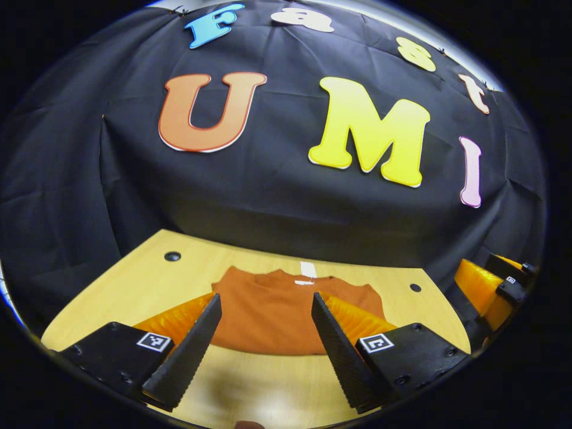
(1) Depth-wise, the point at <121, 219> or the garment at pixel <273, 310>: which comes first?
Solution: The garment at pixel <273, 310>
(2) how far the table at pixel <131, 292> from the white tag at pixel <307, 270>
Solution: 488 mm
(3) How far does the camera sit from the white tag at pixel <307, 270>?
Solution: 534 mm
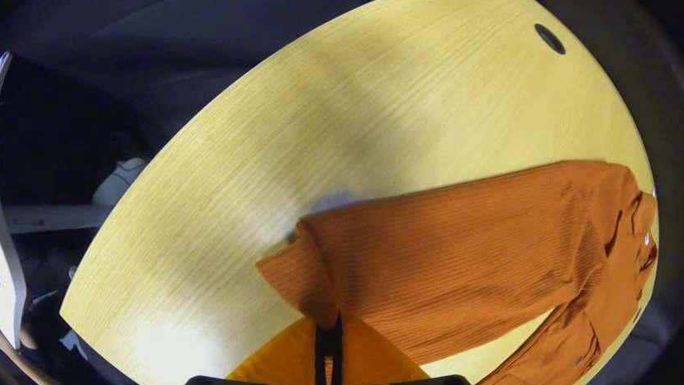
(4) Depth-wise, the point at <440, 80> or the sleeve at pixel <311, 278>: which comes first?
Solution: The sleeve at pixel <311, 278>
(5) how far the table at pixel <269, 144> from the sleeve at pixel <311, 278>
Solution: 89 mm
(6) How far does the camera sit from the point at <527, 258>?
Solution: 165 mm
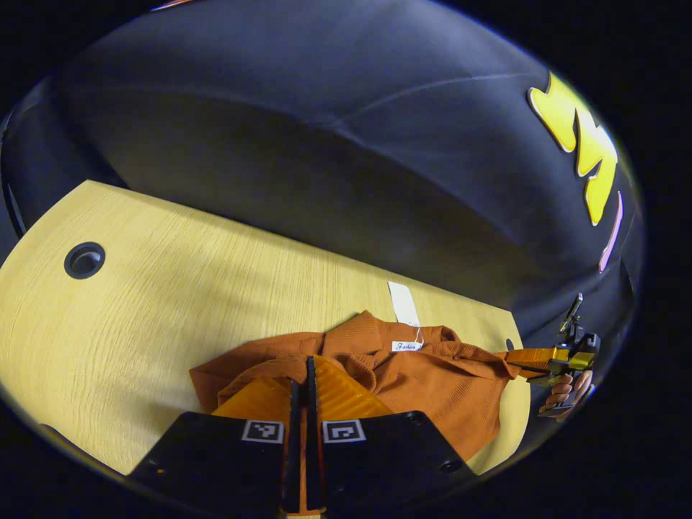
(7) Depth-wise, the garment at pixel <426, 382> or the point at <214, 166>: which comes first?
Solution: The point at <214, 166>
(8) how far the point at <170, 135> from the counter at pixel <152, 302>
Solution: 178 mm
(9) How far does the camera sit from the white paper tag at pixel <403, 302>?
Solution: 317 mm
